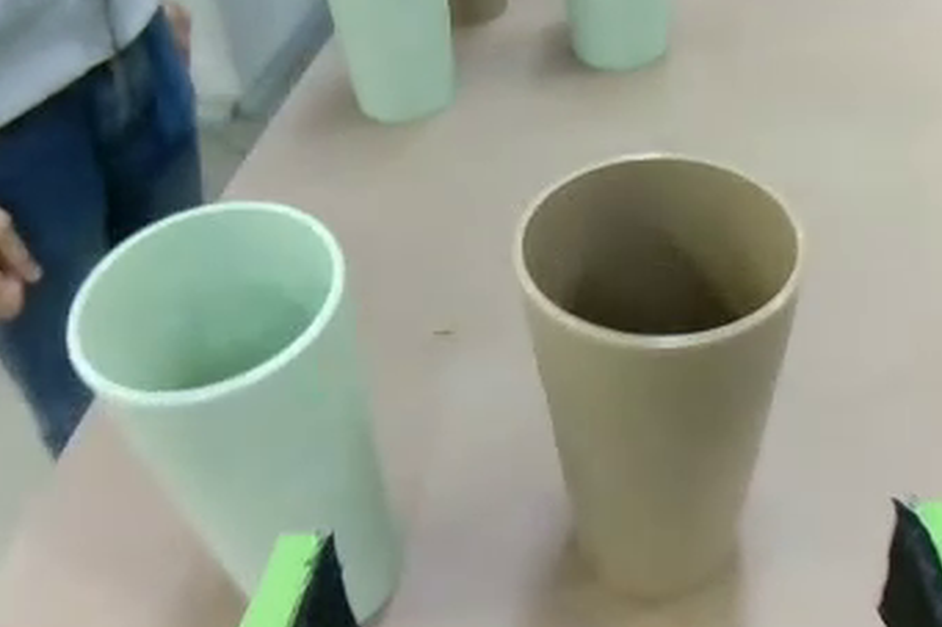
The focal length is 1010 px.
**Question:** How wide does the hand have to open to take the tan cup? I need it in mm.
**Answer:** 71 millimetres

